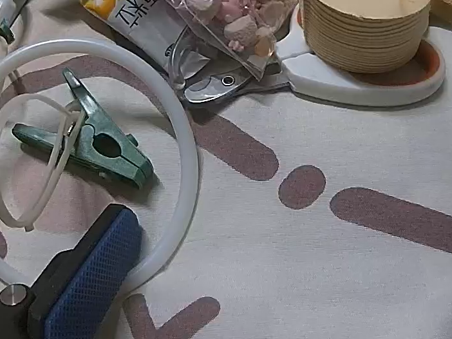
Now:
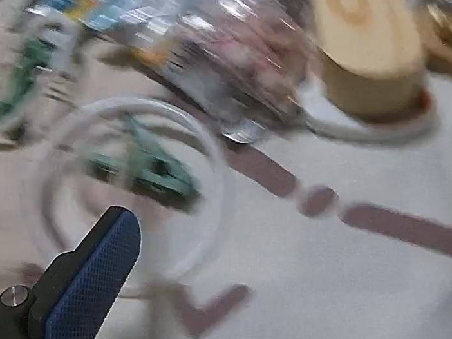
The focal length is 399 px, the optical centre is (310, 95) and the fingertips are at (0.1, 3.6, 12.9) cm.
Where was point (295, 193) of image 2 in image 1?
[273, 175]
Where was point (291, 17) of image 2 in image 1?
out of view
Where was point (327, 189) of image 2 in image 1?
[313, 169]
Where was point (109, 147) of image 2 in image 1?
[49, 120]
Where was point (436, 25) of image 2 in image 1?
out of view
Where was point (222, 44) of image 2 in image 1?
out of view
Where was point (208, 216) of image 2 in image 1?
[168, 209]
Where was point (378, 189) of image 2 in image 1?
[375, 169]
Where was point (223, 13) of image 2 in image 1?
out of view
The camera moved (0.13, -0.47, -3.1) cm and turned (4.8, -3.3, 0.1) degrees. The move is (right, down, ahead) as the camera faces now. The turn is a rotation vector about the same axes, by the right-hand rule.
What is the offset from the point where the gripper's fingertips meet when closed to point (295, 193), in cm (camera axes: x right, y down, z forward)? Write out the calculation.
Same point in image 1: (273, 175)
Lens distortion: too large to triangulate
Estimated depth ~ 14.3 cm
Right of the camera = (x - centre x) * depth / focal length = (295 - 310) * 14.3 / 399 = -0.5 cm
Down from the camera = (y - centre y) * depth / focal length = (193 - 95) * 14.3 / 399 = 3.5 cm
From the fingertips = (right, down, depth) - fingertips = (-0.5, 3.5, 14.3) - (0.1, 3.6, 12.9) = (-0.6, -0.1, 1.4) cm
Is that point where the fingertips would close? maybe
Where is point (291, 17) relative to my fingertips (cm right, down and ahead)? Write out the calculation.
Same point in image 1: out of view, so can't triangulate
Estimated depth ~ 18.0 cm
Right of the camera = (x - centre x) * depth / focal length = (291 - 310) * 18.0 / 399 = -0.9 cm
Down from the camera = (y - centre y) * depth / focal length = (17 - 95) * 18.0 / 399 = -3.5 cm
From the fingertips = (right, down, depth) - fingertips = (-0.9, -3.5, 18.0) - (0.1, 3.6, 12.9) = (-1.0, -7.1, 5.1) cm
Is that point where the fingertips would close? no
